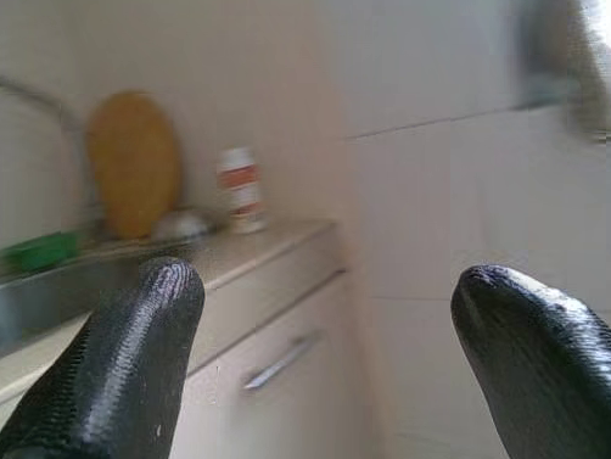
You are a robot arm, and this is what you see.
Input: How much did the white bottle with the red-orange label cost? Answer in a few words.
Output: Can't tell from the photo
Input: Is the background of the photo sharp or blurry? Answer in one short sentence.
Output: The background is blurry.
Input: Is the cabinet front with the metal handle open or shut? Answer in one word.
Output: Shut
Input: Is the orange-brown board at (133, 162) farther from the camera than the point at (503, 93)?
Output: yep
